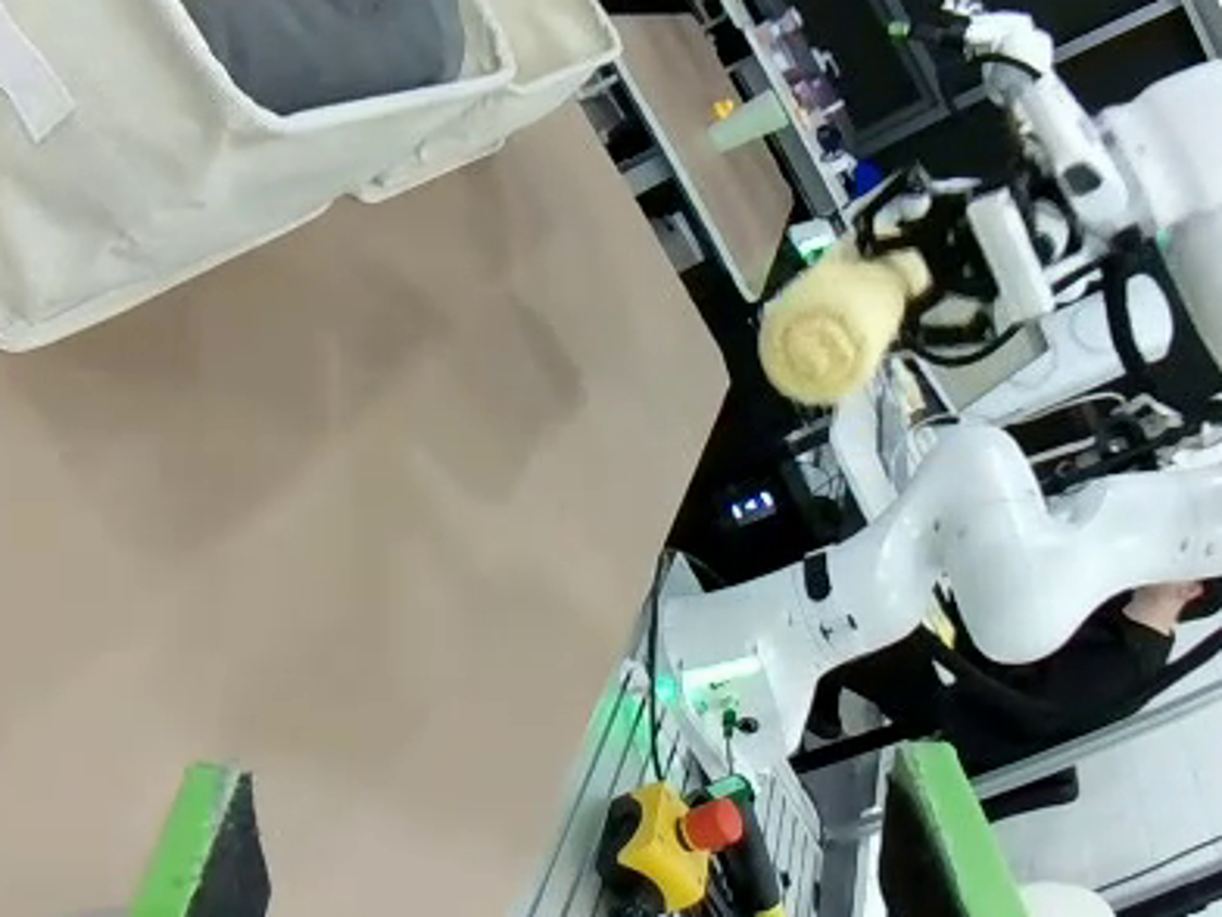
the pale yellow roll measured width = 2.8 inches.
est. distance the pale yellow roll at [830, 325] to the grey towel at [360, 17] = 15.2 inches.
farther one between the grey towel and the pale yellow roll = The pale yellow roll.
